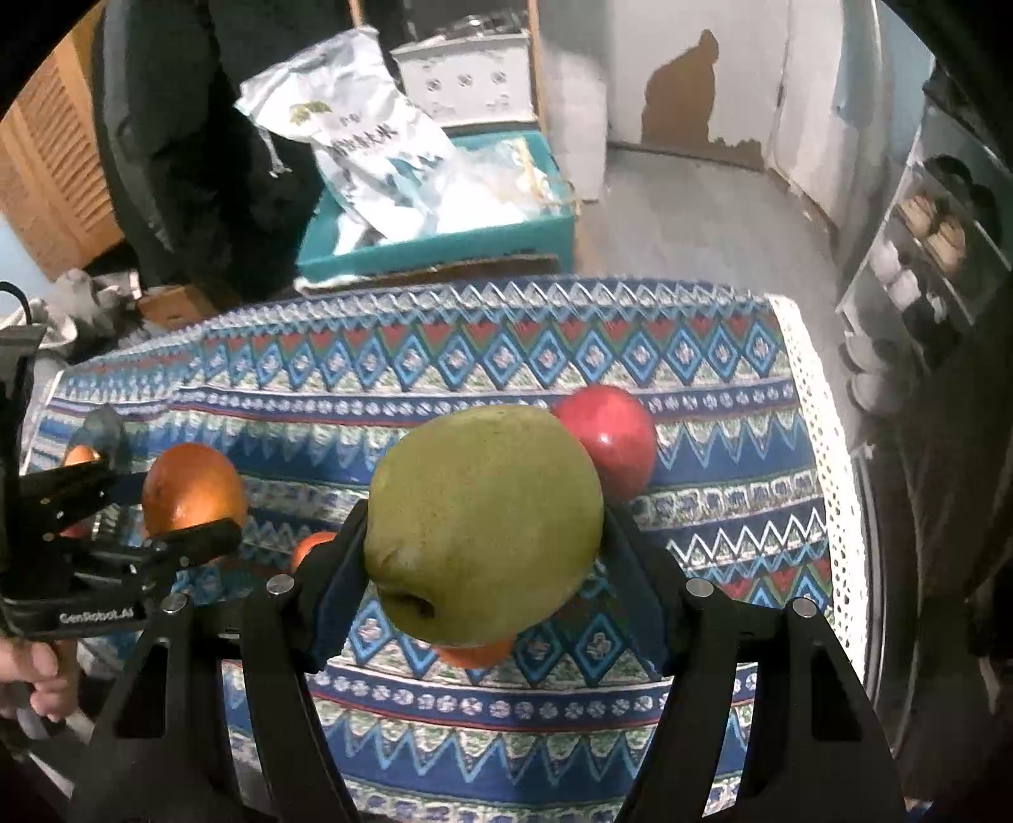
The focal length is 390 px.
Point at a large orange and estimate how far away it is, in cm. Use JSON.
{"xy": [191, 487], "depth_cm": 14.7}
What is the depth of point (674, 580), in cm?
7.5
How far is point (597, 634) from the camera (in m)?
0.201
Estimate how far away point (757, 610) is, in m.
0.066
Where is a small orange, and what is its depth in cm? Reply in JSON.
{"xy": [487, 655], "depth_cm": 17.6}
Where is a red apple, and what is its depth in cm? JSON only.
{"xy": [606, 418], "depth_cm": 20.3}
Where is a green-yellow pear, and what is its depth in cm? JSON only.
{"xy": [487, 509], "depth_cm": 9.3}
